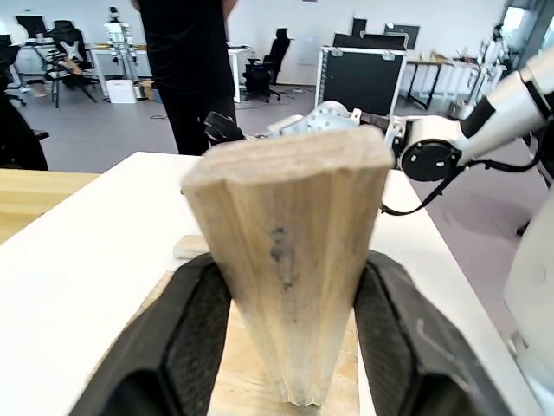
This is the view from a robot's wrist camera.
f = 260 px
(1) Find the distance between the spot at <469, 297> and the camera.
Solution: The camera is 33.9 cm from the spot at <469, 297>.
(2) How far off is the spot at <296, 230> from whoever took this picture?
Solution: 6.2 cm, roughly.
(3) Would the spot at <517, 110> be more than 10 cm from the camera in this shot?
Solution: yes
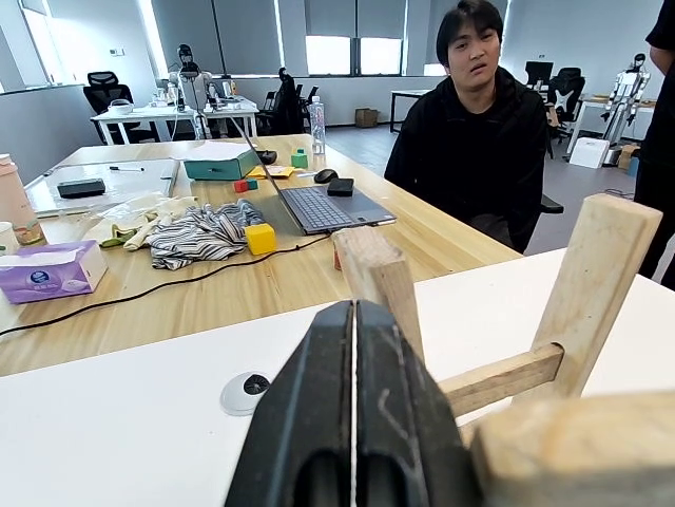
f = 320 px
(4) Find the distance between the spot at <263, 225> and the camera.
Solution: The camera is 65.9 cm from the spot at <263, 225>.
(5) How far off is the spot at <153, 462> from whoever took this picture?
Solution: 30.0 cm, roughly.
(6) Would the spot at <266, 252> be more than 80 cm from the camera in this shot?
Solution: no
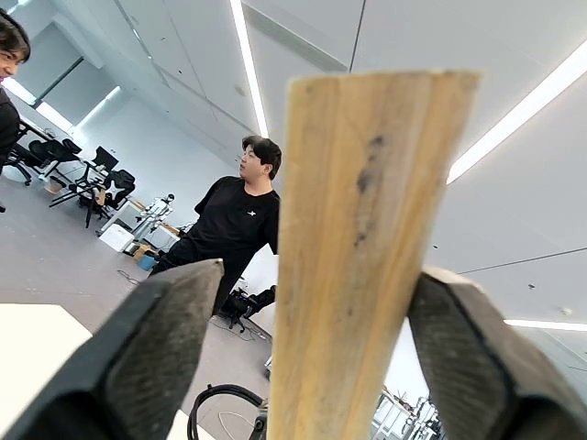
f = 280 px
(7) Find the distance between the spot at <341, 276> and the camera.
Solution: The camera is 7.9 cm from the spot at <341, 276>.
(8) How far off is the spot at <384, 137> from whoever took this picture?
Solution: 6.3 cm, roughly.
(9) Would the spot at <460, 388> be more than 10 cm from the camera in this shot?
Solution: no
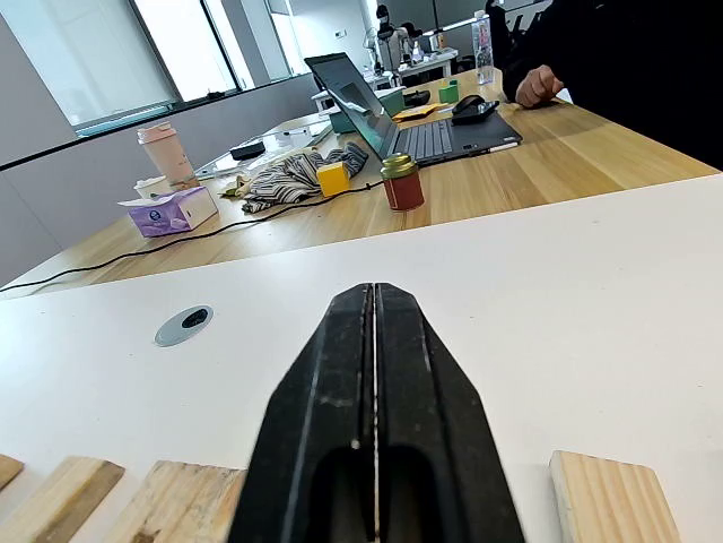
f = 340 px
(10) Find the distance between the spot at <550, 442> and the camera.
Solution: The camera is 17.4 cm from the spot at <550, 442>.
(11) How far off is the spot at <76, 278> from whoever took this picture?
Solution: 64.6 cm, roughly.
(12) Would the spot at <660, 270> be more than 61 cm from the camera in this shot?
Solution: no
